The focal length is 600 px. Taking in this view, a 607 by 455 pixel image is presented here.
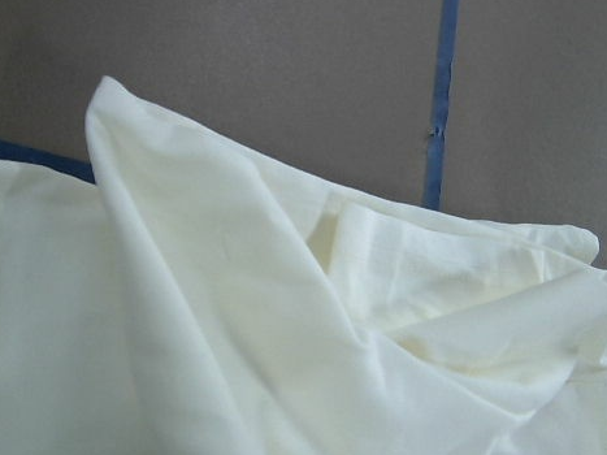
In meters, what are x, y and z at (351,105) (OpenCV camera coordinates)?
(0.020, -0.051, 0.256)

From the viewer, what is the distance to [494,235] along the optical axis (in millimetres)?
282

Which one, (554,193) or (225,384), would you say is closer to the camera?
(225,384)

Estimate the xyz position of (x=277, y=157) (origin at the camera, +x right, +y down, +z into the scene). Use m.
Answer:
(-0.010, -0.027, 0.232)

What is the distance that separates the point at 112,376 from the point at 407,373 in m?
0.110

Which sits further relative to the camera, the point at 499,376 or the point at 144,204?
the point at 499,376

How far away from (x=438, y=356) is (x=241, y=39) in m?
0.149

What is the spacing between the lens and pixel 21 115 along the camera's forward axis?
0.182 metres

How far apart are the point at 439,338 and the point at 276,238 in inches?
3.57

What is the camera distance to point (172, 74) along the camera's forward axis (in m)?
0.210

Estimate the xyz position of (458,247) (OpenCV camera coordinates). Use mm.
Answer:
(67, 9, 268)

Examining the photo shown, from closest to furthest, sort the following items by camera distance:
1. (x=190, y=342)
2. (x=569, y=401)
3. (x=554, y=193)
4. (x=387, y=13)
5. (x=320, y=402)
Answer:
(x=190, y=342) < (x=320, y=402) < (x=387, y=13) < (x=569, y=401) < (x=554, y=193)

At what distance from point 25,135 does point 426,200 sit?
170mm

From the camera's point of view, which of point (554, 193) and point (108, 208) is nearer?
point (108, 208)

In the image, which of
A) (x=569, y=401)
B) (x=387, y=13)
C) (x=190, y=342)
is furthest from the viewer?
(x=569, y=401)

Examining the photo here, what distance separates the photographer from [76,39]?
7.59 inches

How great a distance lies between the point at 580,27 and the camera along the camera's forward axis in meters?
0.348

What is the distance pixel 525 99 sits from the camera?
318 millimetres

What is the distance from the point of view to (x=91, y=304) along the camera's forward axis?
186 mm

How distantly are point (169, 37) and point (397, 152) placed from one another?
11.1 cm

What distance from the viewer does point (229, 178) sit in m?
0.198

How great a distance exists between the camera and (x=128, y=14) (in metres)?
0.203

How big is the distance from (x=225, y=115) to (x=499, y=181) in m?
0.150
